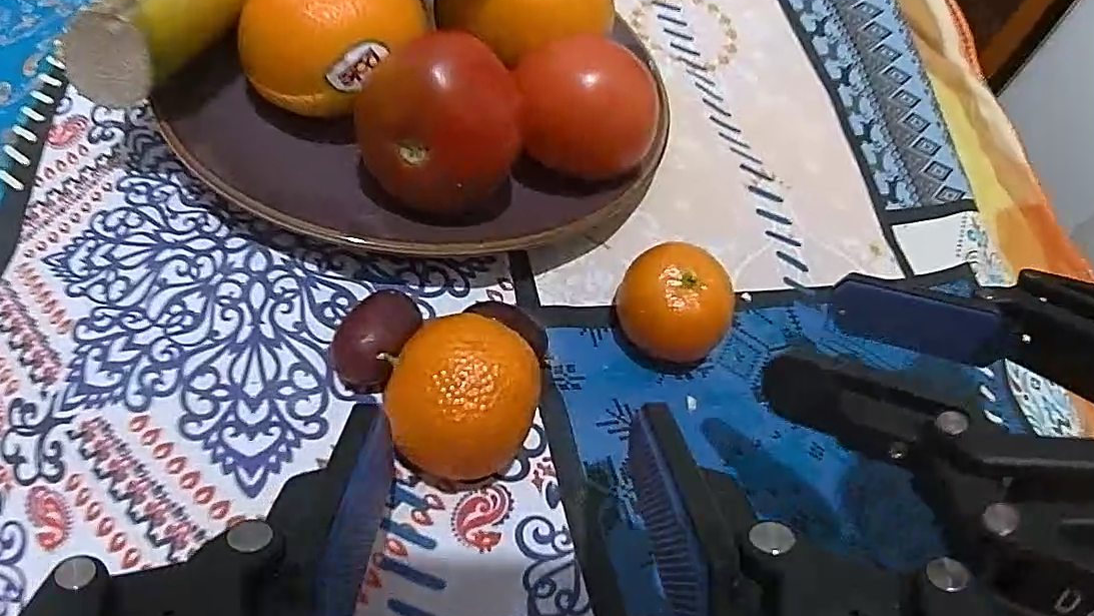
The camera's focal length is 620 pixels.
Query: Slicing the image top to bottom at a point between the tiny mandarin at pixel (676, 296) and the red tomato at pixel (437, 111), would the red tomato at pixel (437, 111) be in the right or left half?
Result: left
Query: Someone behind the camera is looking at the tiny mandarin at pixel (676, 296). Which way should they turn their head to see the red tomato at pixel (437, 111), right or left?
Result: left
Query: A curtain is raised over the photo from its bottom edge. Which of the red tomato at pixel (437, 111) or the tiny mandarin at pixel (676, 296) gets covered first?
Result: the tiny mandarin
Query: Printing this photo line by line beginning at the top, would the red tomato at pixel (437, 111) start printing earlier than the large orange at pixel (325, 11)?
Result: no
